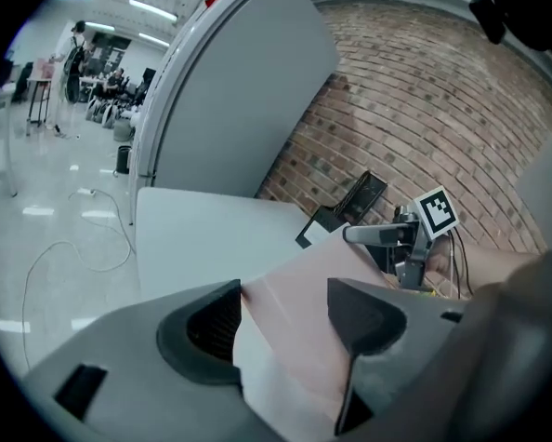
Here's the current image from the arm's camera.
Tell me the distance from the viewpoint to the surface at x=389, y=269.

209mm

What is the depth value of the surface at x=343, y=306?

73mm

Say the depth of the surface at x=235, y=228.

313mm

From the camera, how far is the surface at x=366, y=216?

491mm

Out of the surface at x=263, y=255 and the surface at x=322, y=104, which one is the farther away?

the surface at x=322, y=104

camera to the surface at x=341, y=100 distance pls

492mm

